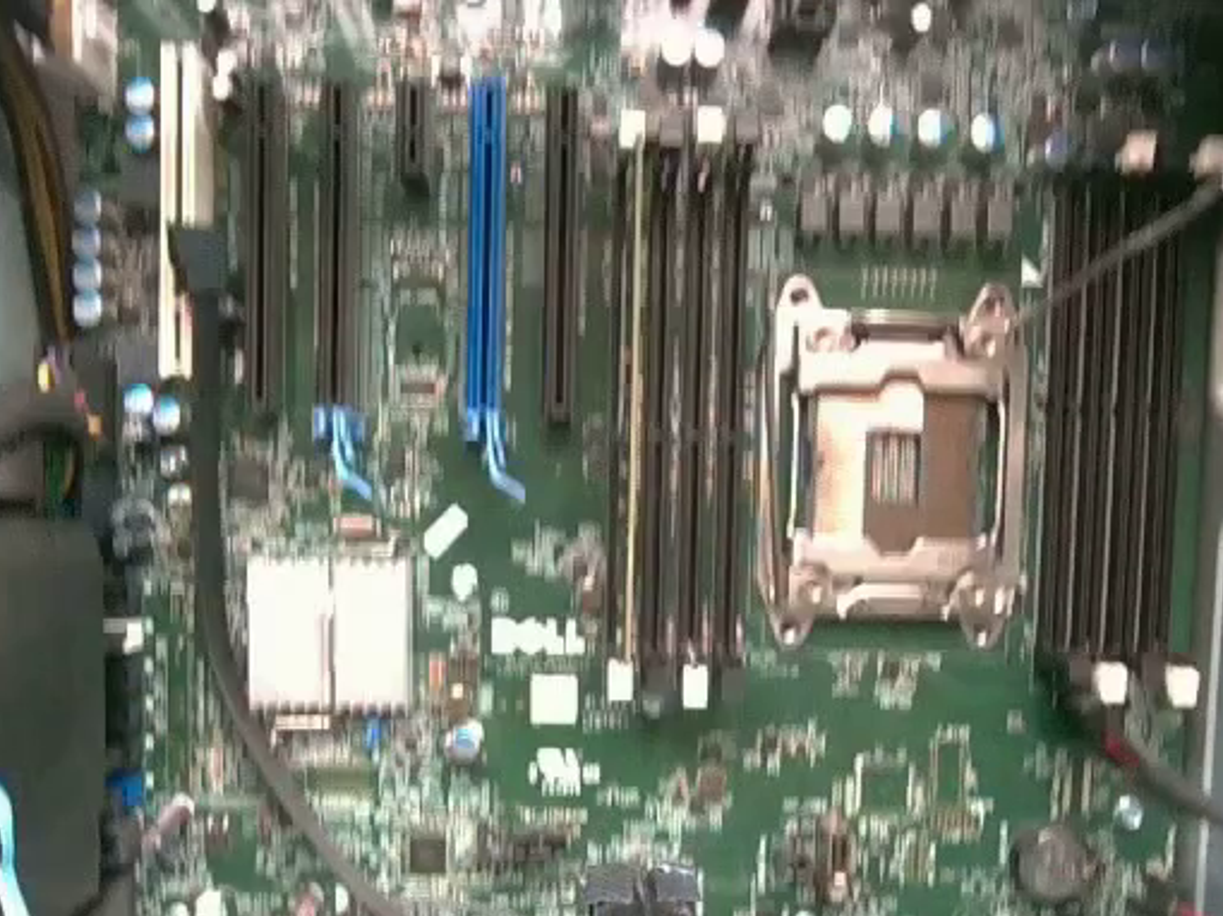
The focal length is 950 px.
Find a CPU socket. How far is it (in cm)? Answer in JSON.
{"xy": [895, 408], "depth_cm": 26.7}
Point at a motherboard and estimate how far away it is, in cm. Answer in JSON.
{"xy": [682, 526], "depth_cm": 26.8}
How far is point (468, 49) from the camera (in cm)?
26.3
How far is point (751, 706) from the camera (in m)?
0.274
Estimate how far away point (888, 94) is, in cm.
26.6
